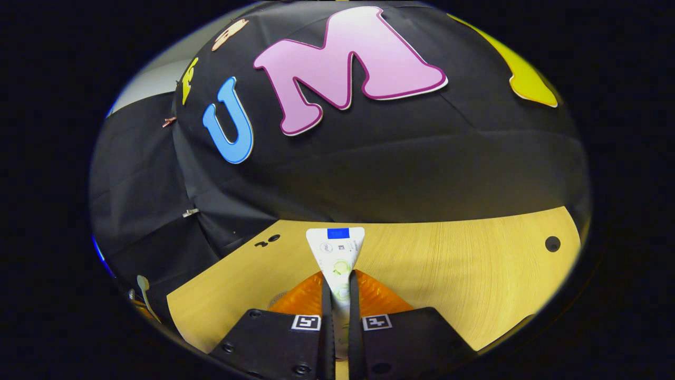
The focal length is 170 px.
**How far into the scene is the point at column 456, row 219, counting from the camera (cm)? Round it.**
33 cm.

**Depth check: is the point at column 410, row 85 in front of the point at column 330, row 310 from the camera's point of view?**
No.

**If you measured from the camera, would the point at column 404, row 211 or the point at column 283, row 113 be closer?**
The point at column 283, row 113.

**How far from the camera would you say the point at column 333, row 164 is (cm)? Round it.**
38 cm.

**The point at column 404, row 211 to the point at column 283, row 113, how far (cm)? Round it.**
39 cm.

